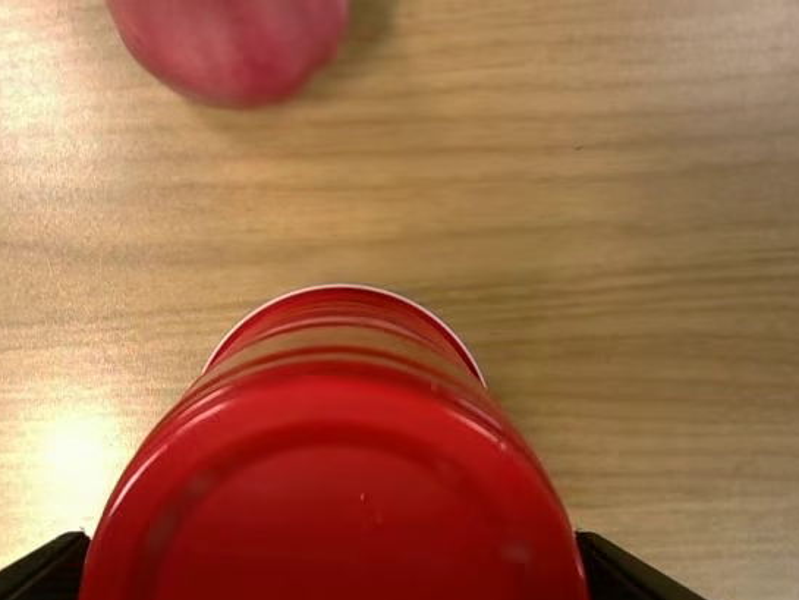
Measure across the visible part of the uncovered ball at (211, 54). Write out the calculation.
Real span ≈ 5.8 cm
Edges: (131, 54), (336, 54)
Span in the image = 336 - 131 = 205 px
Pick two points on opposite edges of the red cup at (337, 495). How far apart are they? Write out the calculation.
Real span ≈ 5.6 cm
Edges: (112, 495), (556, 495)
Span in the image = 556 - 112 = 444 px
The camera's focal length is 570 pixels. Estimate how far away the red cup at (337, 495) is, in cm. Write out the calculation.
Depth = focal length × real span / span in the image = 570 × 5.6 / 444 = 7.2 cm
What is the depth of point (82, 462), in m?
0.185
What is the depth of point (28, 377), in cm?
18.4
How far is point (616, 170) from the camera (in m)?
0.175
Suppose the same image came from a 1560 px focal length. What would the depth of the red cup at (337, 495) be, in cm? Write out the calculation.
Depth = focal length × real span / span in the image = 1560 × 5.6 / 444 = 19.7 cm
